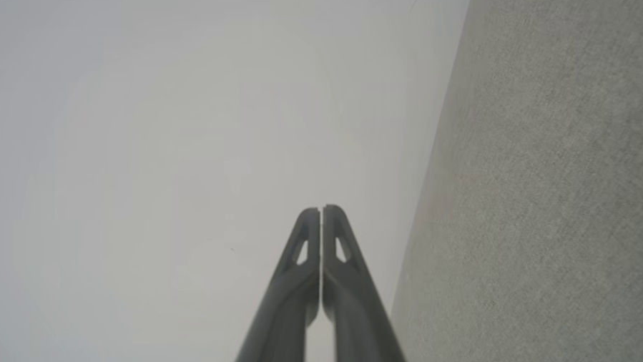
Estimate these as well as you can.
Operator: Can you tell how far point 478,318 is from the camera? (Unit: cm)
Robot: 28.1 centimeters
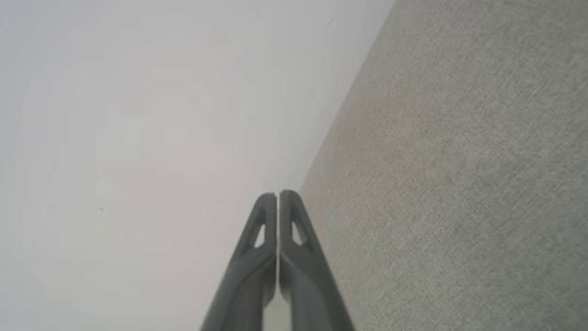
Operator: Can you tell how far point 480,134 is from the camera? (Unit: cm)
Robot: 19.4 centimeters
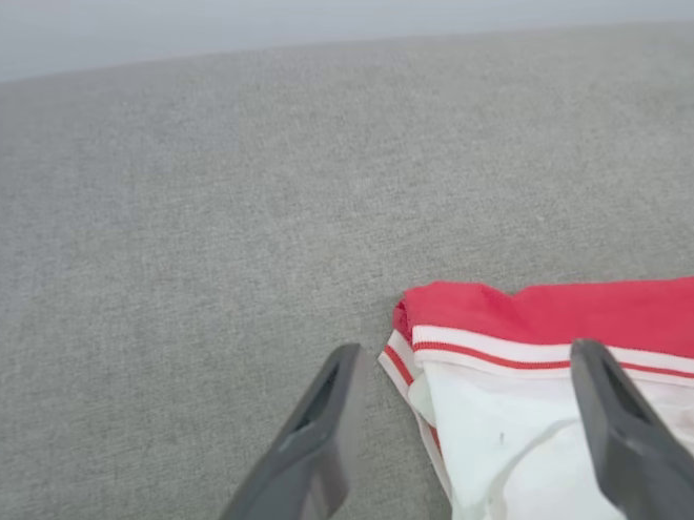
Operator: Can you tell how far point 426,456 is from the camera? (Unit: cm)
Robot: 21.6 centimeters
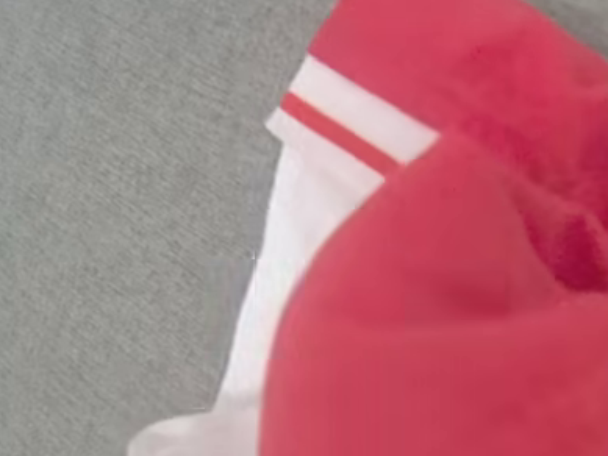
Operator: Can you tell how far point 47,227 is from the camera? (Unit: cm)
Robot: 23.3 centimeters
